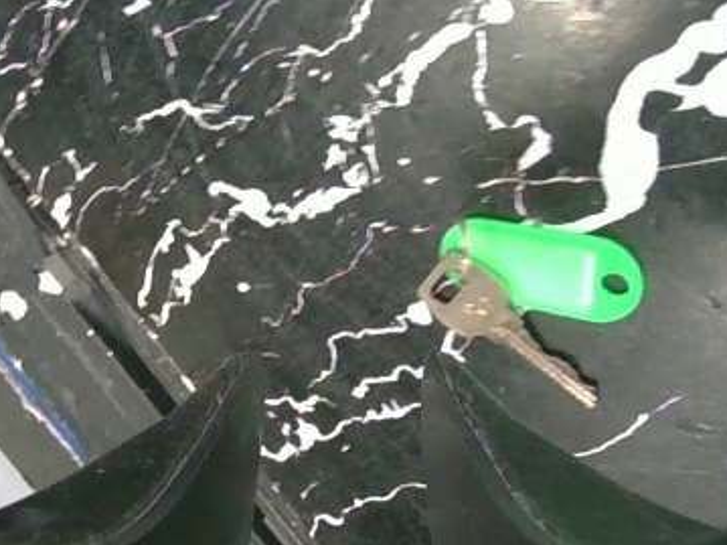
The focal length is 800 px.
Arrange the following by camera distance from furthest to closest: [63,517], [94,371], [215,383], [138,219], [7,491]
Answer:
1. [7,491]
2. [94,371]
3. [138,219]
4. [215,383]
5. [63,517]

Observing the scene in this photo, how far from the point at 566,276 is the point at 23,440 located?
0.919 feet

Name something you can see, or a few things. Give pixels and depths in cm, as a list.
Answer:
- light-green key (547, 276): 19.0 cm

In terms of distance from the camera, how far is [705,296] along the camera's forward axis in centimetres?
17.5

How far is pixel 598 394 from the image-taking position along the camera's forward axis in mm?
200

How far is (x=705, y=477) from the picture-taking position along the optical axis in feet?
0.643

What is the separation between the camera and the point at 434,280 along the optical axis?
0.205 meters

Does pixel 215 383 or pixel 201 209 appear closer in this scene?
pixel 215 383

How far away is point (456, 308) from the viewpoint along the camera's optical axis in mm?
207

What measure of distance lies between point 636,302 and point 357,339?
0.270ft

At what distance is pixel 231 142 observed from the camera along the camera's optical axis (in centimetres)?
22.2

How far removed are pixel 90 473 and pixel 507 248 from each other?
126 mm

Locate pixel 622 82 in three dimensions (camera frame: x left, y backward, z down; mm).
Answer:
(-53, -164, -39)

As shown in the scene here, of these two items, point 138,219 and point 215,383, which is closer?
point 215,383

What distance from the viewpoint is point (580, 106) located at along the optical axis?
0.558ft

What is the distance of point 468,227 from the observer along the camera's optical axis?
0.642 ft

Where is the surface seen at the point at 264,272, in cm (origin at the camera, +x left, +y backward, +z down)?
(3.0, -23.9, 0.0)
